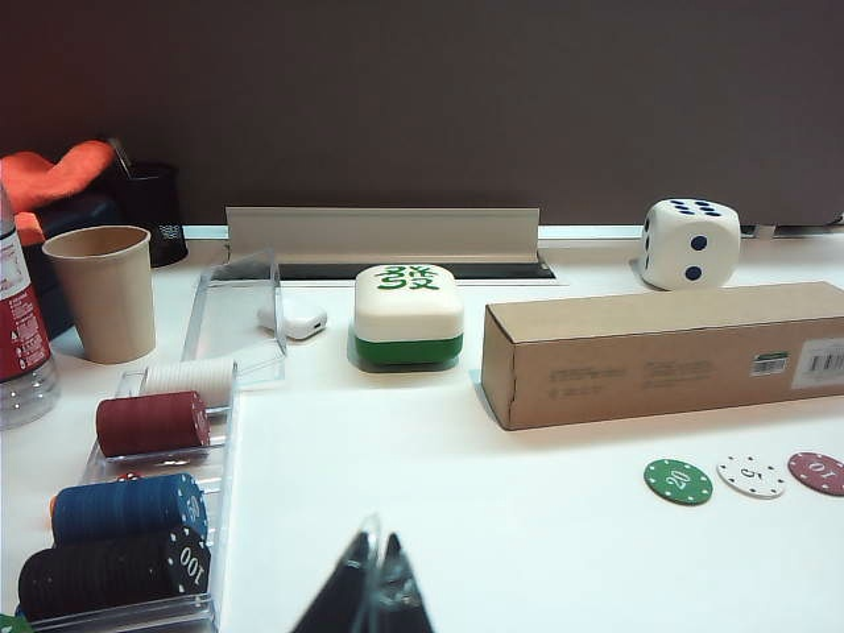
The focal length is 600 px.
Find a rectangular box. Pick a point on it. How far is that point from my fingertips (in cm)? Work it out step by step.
Where the fingertips would meet: at (374, 558), depth ≈ 9.5 cm
Rectangular box: at (666, 351), depth ≈ 40.5 cm
Forward = object depth − fingertip depth = 40.5 − 9.5 = 31.0 cm
Right of the fingertips ≈ 16.7 cm
Down from the fingertips ≈ -1.6 cm
Total distance = √(forward² + right² + down²) = √(31.0² + 16.7² + (-1.6)²) = 35.2 cm
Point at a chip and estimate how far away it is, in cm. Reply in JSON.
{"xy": [678, 482], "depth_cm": 36.1}
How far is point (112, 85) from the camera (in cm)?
64.3
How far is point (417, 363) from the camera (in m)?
0.483
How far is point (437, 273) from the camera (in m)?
0.499
